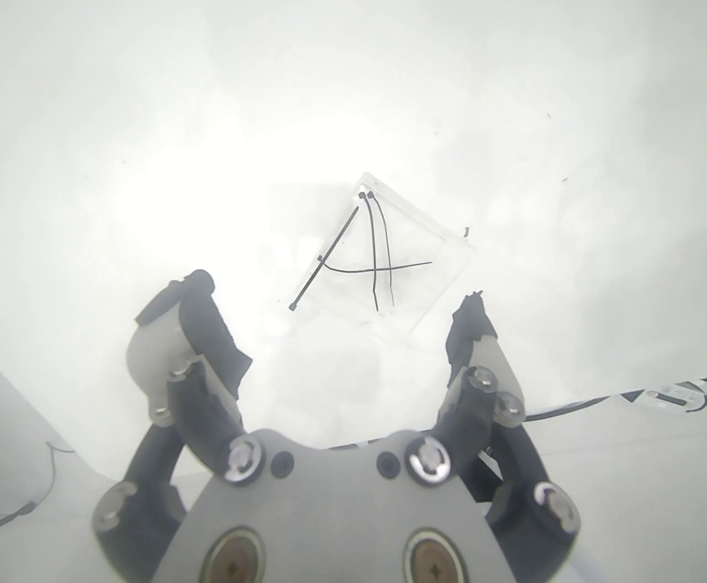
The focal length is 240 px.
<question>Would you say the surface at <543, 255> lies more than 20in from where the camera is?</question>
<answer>No.</answer>
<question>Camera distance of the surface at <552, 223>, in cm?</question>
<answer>19.8cm.</answer>
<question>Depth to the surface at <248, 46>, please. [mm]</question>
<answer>163mm.</answer>
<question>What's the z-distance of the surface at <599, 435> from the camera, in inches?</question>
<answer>46.7in.</answer>
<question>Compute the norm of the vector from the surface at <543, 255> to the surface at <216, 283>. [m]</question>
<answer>0.283m.</answer>
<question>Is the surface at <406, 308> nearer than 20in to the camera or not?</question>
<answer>Yes.</answer>
